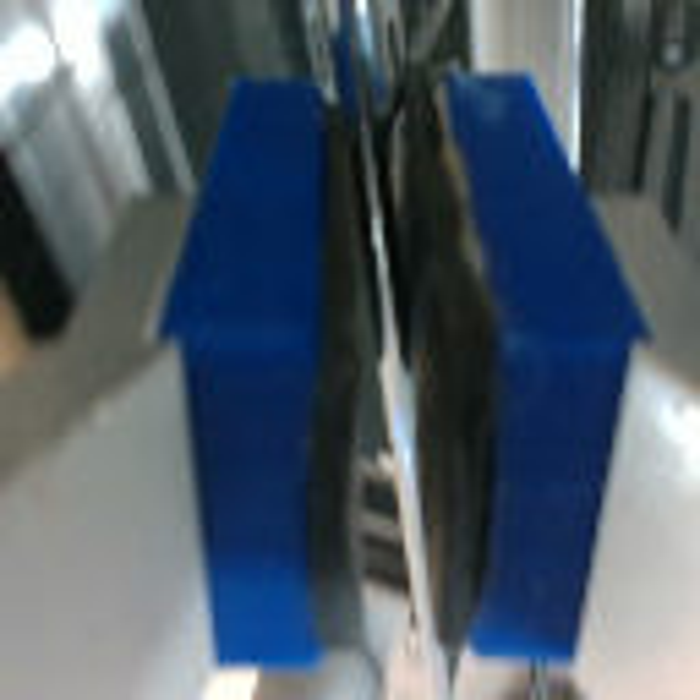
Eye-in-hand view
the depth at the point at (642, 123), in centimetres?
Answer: 25.2 cm
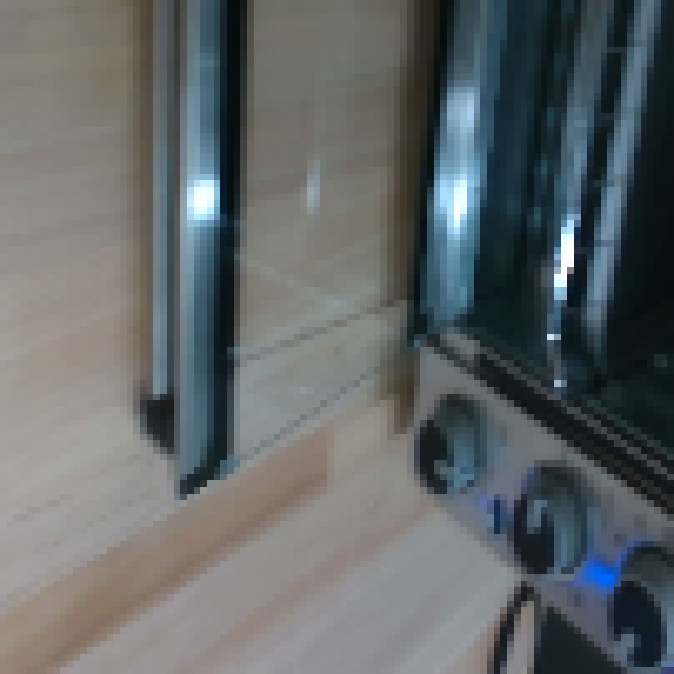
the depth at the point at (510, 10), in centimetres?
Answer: 45.5 cm
